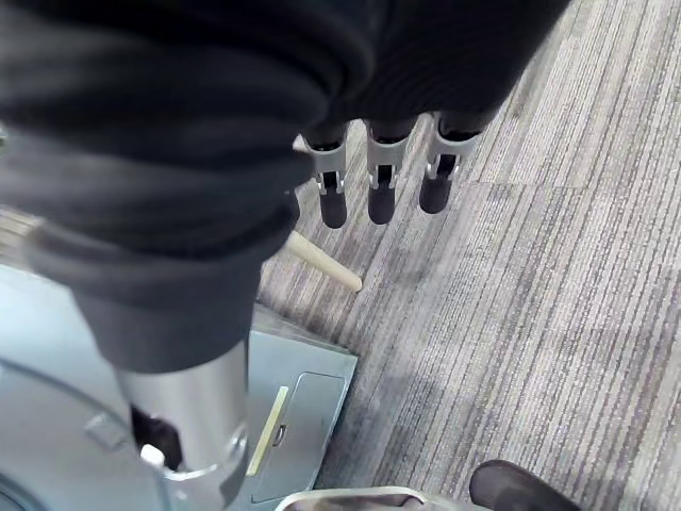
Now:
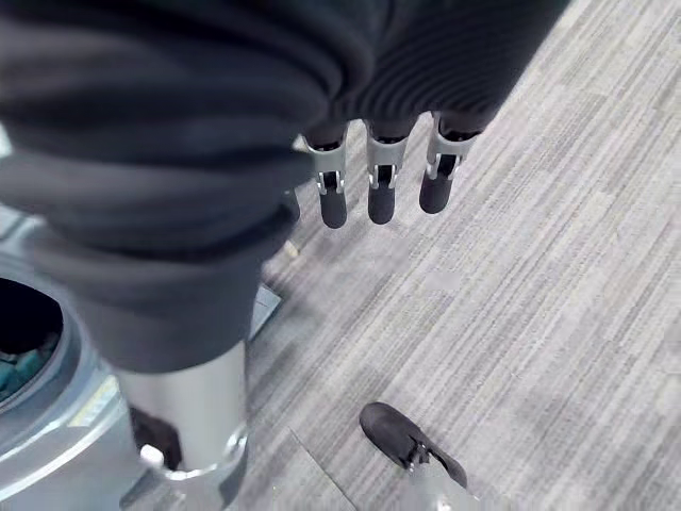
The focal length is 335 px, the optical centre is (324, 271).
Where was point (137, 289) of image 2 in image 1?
on the gripper
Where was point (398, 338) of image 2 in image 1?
[596, 376]
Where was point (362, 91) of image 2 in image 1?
on the gripper
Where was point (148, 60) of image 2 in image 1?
on the gripper
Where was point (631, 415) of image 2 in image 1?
out of view
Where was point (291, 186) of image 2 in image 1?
on the gripper
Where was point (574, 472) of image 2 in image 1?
out of view
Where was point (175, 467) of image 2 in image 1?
on the gripper
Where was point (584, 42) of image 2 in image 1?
out of view
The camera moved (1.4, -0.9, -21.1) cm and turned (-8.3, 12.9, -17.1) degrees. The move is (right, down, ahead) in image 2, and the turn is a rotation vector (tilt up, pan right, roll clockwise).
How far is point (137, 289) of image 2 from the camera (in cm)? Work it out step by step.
In image 1: it moves with the camera, so can't triangulate
Depth by eye ≈ 4.5 cm
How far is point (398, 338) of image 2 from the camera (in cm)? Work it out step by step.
In image 1: (596, 376)
Lens distortion: small
Corrected for the turn = (596, 376) rotated by (8.3, -12.9, 17.1) degrees = (454, 368)
Shift in x = 454 − 398 = 56 px
Pixels from centre = 454 − 324 = 130 px
Depth = (focal length × move right − pixels from centre × move ahead) ÷ shift = (335 × 1.4 − 130 × (-21.1)) ÷ 56 = (469 − (-2743)) ÷ 56 = 3212 ÷ 56 = 57.4 cm
